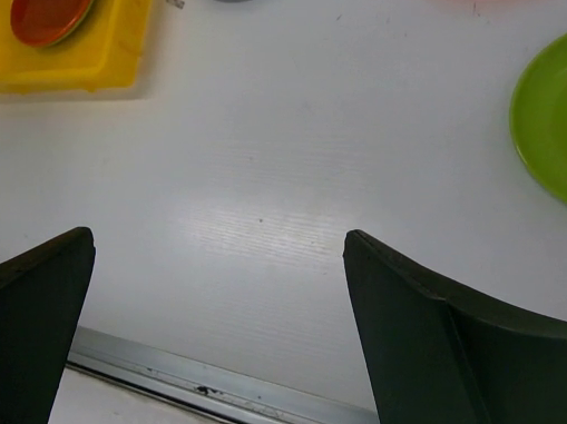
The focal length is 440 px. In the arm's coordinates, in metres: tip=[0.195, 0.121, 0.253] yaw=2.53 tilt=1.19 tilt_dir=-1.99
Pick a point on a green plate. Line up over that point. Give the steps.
Green plate: at (553, 119)
Where the gripper would land: (361, 277)
Error right in the picture ≈ 0.150 m
Error up in the picture ≈ 0.110 m
Picture right, in the arm's axes = (cos(yaw), sin(yaw)) = (cos(2.53), sin(2.53)) = (-0.819, 0.574)
Picture up, in the arm's axes = (-sin(yaw), cos(yaw)) = (-0.574, -0.819)
Move = error right × picture right + error up × picture up = 0.150 × (-0.819, 0.574) + 0.110 × (-0.574, -0.819) = (-0.186, -0.004) m
Target = tip + move = (0.195, 0.121) + (-0.186, -0.004) = (0.009, 0.117) m
Distance to move = √((-0.186)² + (-0.004)²) = 0.186 m
Already lined up (within 0.02 m)? 0.186 ≥ 0.02, so no
